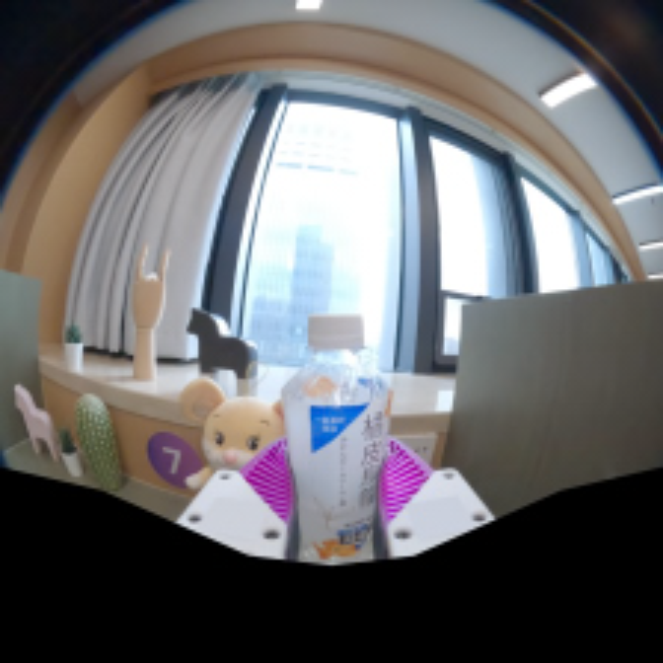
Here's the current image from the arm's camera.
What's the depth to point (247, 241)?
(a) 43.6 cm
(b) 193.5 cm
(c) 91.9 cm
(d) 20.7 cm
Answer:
c
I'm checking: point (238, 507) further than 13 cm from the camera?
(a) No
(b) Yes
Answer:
a
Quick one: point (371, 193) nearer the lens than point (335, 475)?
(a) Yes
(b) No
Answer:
b
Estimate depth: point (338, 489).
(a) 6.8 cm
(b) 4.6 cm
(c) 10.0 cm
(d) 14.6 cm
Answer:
c
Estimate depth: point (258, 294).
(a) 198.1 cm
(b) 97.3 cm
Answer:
b
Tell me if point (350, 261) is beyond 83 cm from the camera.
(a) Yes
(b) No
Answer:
a
